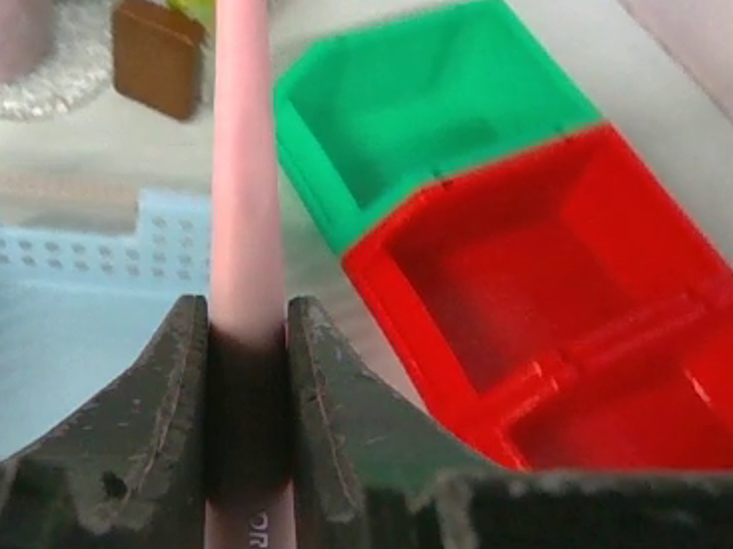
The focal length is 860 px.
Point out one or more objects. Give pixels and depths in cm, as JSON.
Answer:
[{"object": "pink toothbrush", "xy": [238, 30], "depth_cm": 13.8}]

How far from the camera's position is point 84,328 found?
18.67 inches

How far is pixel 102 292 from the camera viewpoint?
19.15 inches

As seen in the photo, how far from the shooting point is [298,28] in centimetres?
63.8

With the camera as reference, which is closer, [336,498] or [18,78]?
[336,498]

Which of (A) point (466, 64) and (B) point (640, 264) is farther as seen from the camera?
(A) point (466, 64)

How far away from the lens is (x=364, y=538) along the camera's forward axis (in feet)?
0.146

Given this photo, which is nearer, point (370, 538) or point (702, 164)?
point (370, 538)

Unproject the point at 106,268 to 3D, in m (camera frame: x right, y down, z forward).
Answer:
(-0.147, -0.003, 0.472)

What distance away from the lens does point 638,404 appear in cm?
52.6

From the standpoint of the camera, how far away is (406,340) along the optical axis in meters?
0.478

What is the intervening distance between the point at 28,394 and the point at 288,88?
24.1cm

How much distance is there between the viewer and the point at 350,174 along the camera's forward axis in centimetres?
57.3

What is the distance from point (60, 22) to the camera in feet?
1.925

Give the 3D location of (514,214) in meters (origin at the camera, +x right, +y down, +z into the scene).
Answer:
(0.091, -0.039, 0.560)

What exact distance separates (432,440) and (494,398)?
14.53 inches

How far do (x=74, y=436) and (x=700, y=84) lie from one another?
0.706m

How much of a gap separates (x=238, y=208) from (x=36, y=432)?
35.9cm
